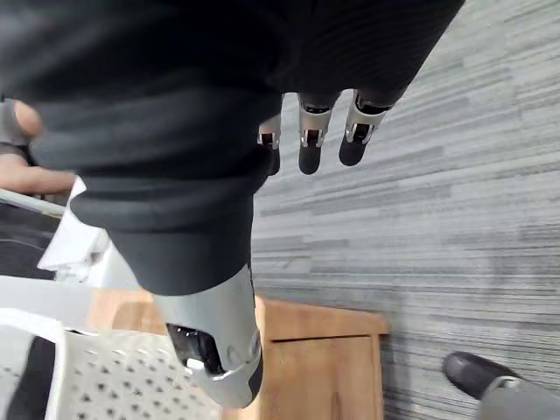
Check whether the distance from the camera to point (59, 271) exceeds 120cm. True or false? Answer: false
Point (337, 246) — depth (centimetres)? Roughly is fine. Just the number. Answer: 70
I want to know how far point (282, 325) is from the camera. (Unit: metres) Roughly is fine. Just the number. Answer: 0.30
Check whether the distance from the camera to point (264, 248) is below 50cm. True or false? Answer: false
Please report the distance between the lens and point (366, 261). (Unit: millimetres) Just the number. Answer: 641
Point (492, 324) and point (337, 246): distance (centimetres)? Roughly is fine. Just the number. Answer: 34
